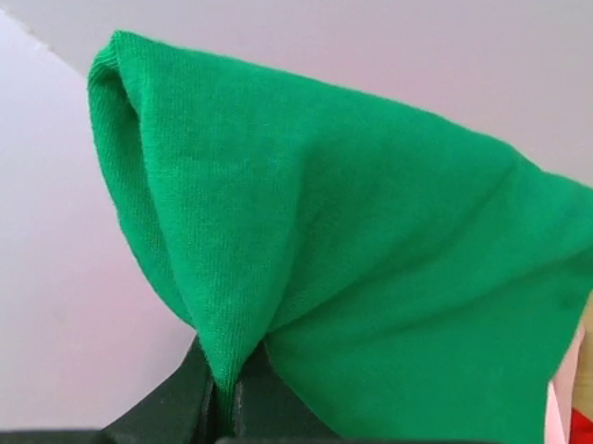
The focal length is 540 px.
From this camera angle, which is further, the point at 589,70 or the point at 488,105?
the point at 488,105

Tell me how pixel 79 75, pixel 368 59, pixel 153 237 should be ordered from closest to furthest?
pixel 153 237 → pixel 368 59 → pixel 79 75

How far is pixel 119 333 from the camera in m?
0.477

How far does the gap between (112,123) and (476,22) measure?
0.920ft

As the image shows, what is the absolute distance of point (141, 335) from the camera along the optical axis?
1.626 ft

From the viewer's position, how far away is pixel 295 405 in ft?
0.288

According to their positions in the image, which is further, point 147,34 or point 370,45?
point 147,34

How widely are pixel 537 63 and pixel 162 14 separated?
0.252m

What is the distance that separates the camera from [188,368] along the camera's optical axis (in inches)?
4.17

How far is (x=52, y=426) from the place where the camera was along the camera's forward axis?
41.5 cm

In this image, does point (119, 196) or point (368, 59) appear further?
point (368, 59)

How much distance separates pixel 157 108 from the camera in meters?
0.105

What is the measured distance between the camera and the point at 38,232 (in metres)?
0.418

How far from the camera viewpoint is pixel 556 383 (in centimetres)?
38.5

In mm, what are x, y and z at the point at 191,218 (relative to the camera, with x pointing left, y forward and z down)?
(21, 103, -1)

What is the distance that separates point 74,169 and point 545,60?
1.184ft

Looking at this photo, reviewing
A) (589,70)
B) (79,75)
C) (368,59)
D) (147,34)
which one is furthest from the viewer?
(79,75)

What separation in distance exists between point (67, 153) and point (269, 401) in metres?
0.413

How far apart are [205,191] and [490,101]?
324 millimetres

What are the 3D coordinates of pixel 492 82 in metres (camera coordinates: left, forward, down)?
(-0.128, 0.368, -0.091)

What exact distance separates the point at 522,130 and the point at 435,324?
276 millimetres

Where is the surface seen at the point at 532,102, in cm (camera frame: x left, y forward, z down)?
(-15.6, 37.4, -7.8)

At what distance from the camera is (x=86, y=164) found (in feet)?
1.510
